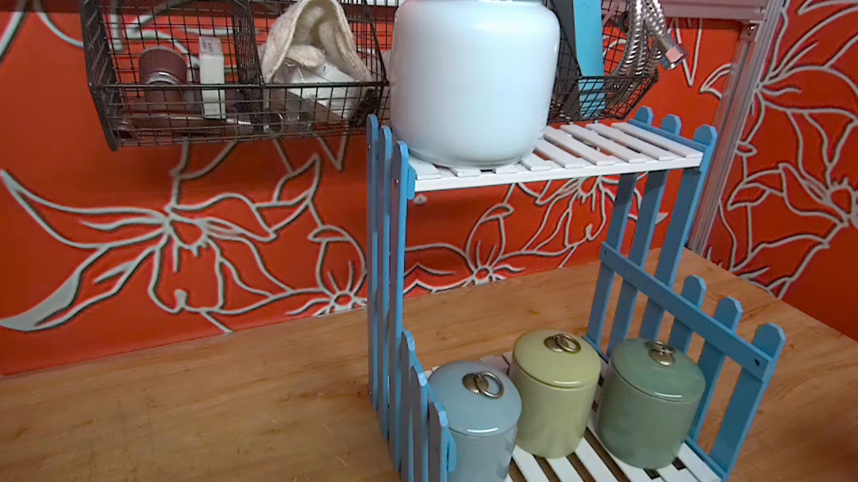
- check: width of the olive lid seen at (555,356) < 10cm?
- Yes
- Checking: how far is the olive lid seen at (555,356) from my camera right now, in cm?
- 44.7cm
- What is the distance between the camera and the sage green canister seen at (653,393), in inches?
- 16.9in
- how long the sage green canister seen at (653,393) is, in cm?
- 11.2cm
